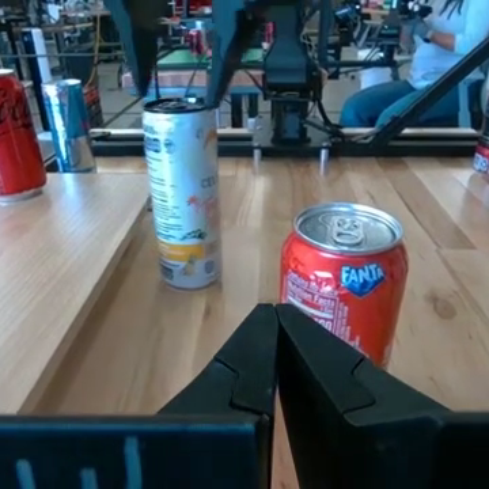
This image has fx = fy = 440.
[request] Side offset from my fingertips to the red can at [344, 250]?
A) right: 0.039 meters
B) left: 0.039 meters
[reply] A
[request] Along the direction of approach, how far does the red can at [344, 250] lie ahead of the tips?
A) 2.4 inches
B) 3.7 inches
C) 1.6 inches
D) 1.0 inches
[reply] B
